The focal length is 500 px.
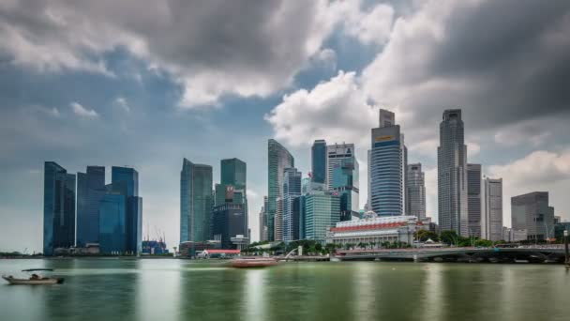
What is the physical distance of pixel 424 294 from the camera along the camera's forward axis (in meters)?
77.7

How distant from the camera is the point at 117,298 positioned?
78.1m

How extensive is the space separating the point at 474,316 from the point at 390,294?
2309 cm

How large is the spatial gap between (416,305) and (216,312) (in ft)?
83.7

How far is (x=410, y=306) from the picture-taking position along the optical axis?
209 ft

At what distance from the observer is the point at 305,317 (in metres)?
55.7

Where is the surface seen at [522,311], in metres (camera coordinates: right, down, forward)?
(28.30, 17.92, 59.94)

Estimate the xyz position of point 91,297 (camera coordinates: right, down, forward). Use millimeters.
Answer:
(-30478, 21475, 79250)

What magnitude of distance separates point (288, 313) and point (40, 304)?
36429 millimetres

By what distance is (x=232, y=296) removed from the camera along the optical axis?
259ft

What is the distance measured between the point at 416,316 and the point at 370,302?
12.6 meters

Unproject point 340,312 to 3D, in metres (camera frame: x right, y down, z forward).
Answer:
(6.62, 17.97, 59.75)

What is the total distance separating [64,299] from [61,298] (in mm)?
1668

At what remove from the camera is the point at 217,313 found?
5941 cm

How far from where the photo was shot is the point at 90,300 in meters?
74.0

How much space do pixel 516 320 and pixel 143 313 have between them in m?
42.5

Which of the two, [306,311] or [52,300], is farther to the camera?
[52,300]

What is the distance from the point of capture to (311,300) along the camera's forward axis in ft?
233

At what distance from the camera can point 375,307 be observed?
63094mm

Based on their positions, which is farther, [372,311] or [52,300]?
[52,300]

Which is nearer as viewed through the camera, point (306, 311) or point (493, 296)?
point (306, 311)
